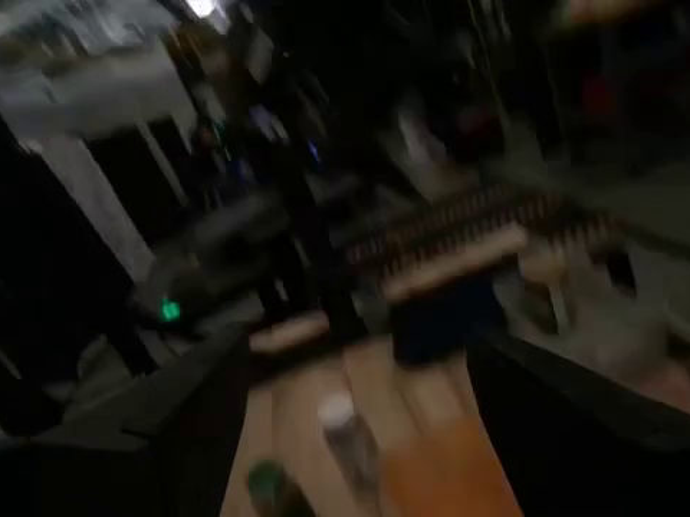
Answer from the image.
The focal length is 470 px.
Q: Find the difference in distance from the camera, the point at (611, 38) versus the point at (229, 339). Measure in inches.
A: 98.6 inches
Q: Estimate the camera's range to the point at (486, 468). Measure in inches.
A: 20.4 inches
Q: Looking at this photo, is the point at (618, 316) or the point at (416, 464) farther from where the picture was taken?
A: the point at (618, 316)
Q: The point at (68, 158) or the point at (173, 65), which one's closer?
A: the point at (68, 158)
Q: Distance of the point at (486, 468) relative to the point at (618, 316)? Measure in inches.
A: 10.8 inches
